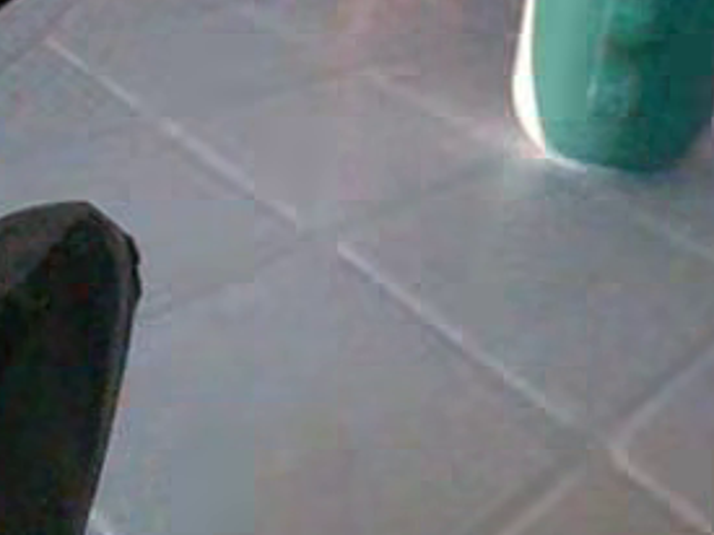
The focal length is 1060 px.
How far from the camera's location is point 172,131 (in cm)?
38.4

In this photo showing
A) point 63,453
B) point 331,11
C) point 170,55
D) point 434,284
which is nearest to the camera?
point 63,453

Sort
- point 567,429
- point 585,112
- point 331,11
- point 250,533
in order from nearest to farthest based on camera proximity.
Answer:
point 250,533
point 567,429
point 585,112
point 331,11

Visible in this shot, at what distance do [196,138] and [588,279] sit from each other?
151mm

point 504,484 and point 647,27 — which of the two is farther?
point 647,27

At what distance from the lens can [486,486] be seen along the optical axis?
23.2 centimetres

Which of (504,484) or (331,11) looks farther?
(331,11)

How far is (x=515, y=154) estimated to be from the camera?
392mm

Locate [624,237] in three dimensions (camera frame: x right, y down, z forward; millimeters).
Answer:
(88, -10, 341)

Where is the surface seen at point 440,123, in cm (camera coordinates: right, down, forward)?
(3.3, -5.7, 41.5)

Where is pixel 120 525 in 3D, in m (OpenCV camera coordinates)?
(-0.046, 0.051, 0.212)

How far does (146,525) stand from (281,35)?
32.3cm

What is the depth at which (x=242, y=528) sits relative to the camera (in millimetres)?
215

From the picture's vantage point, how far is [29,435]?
0.077m

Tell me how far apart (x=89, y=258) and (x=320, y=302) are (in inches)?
7.90

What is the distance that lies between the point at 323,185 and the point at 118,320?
0.853 ft

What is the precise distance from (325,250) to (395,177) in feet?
0.201

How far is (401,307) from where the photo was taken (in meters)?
0.292

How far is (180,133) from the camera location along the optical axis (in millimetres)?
382

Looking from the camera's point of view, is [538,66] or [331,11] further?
[331,11]

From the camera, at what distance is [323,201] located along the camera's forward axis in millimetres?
346

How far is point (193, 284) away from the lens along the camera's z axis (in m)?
0.293

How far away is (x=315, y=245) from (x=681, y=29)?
0.142 m
